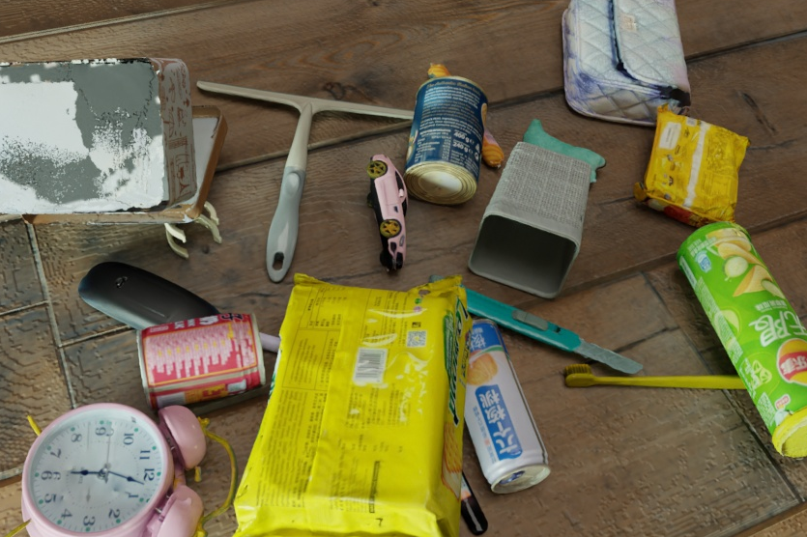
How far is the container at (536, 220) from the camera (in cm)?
84.3
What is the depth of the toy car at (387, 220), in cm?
84.5
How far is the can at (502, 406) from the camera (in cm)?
73.1
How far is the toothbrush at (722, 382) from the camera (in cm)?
79.0
